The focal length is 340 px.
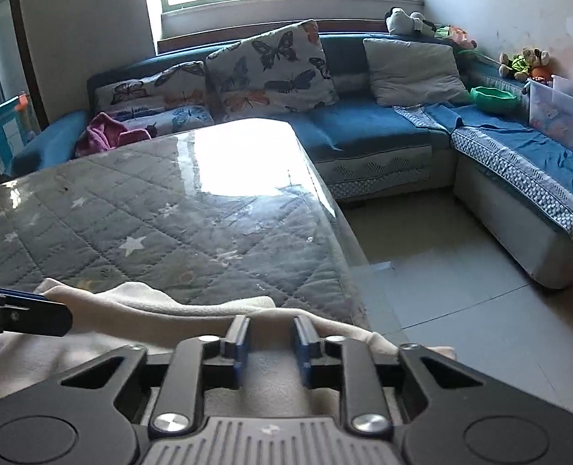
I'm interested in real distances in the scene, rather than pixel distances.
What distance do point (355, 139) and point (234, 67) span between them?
77.9 cm

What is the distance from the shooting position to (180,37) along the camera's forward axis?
5.975 ft

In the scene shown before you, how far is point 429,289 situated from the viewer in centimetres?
110.0

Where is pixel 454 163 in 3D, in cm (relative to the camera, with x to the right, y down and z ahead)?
(78.5, -32.4, 142.3)

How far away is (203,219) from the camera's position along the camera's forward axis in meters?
0.296

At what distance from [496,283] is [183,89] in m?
1.698

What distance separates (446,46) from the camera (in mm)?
1730

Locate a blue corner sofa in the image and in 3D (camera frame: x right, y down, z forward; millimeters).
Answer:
(384, 127), at (434, -464, 1401)

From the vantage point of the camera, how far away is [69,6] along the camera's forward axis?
4.422ft

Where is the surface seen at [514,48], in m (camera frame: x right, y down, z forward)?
(1.444, -1.162, 1.529)

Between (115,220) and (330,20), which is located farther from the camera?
(330,20)

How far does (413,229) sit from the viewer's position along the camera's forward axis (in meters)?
1.372

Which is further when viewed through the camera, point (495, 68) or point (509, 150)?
point (495, 68)

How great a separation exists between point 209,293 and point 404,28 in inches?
87.24

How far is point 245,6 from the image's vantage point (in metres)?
2.093

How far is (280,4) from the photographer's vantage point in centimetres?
213.2

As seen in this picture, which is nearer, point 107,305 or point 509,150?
point 107,305

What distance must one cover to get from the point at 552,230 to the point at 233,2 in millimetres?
2423

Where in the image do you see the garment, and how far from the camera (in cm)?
[142, 304], 17.7 cm
